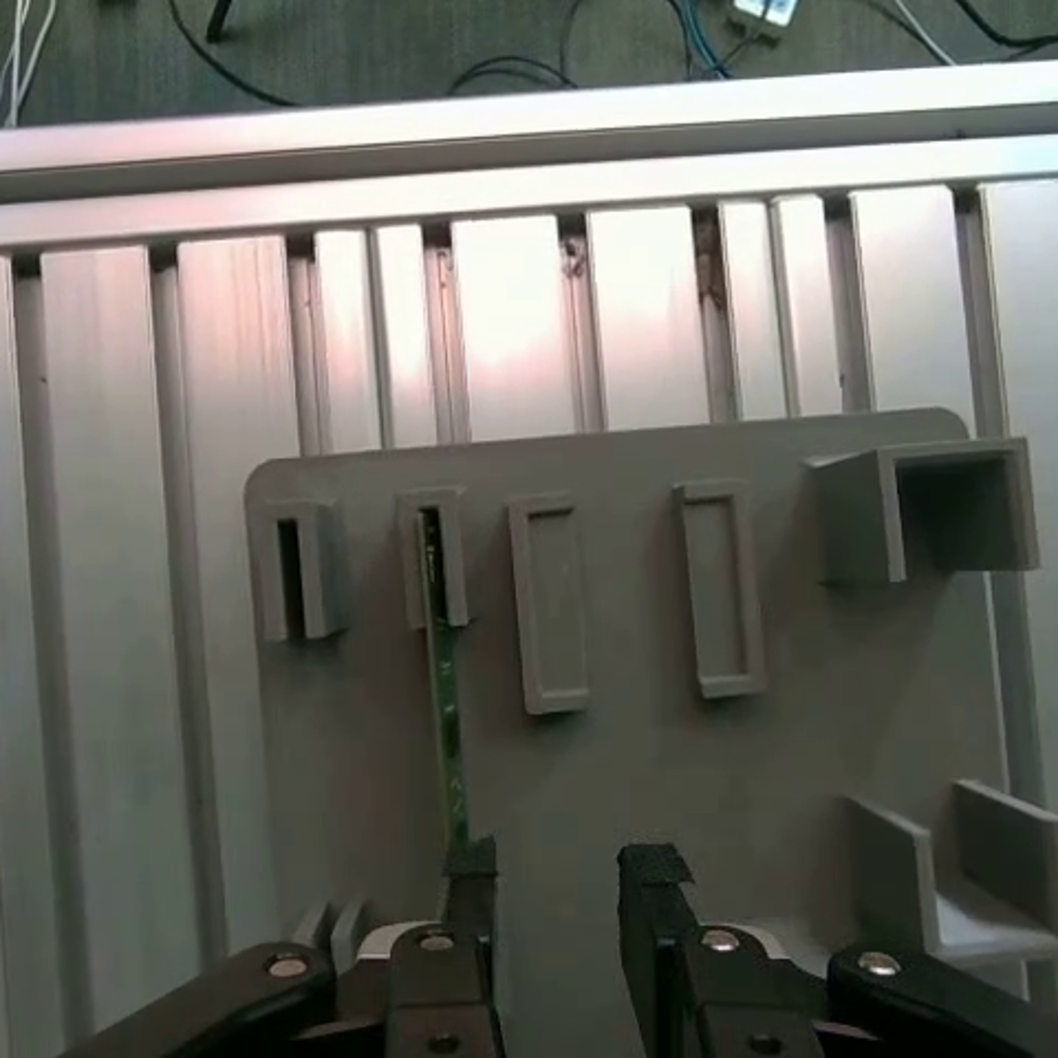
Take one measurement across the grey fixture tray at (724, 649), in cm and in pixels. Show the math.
Actual span ≈ 20.5 cm
Edges: (273, 772), (996, 711)
Span in pixels = √((996 - 273)² + (772 - 711)²) = 726 px
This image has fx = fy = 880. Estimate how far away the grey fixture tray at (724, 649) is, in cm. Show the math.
Depth = focal length × actual span / span in pixels = 880 × 20.5 / 726 = 24.8 cm
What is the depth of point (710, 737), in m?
0.244
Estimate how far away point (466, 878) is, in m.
0.135
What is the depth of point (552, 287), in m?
0.255
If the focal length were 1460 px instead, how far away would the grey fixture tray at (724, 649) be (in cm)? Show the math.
Depth = focal length × actual span / span in pixels = 1460 × 20.5 / 726 = 41.2 cm
